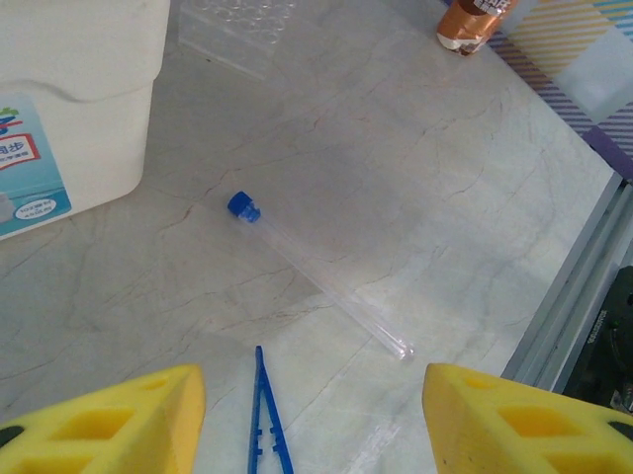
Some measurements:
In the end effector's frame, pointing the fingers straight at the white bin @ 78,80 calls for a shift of 8 centimetres left and 6 centimetres up.
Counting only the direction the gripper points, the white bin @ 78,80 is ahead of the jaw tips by 8 centimetres.
